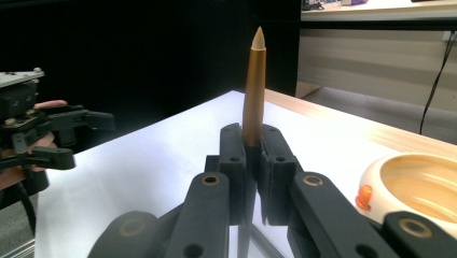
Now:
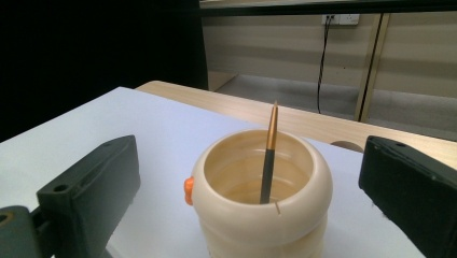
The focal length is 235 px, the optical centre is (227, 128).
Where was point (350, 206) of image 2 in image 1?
out of view
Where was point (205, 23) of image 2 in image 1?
[302, 34]
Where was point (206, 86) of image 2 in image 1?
[293, 95]
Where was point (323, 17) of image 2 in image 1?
[446, 33]
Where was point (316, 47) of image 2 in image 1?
[429, 66]
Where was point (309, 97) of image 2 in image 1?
[407, 120]
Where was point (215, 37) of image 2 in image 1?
[307, 47]
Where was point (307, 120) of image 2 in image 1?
[438, 150]
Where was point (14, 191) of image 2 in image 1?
[169, 166]
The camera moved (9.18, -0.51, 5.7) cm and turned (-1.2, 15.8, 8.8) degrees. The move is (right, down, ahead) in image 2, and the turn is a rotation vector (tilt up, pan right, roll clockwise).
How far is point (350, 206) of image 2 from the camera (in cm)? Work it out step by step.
Same point in image 1: out of view, so can't triangulate
Estimated depth ≈ 23.7 cm
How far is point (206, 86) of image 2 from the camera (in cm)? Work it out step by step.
Same point in image 1: (293, 95)
Lens distortion: small
Without the rotation = (293, 95) rotated by (1.2, -15.8, -8.8) degrees = (221, 87)
Parallax in x = 221 - 206 = 15 px
Pixels from centre = 221 - 227 = -6 px
Depth = (focal length * move right - pixels from centre * move ahead) / parallax = (235 * 9.18 - (-6) * 5.7) / 15 = (2157.3 - (-34.2)) / 15 = 2191.5 / 15 = 146.1 cm
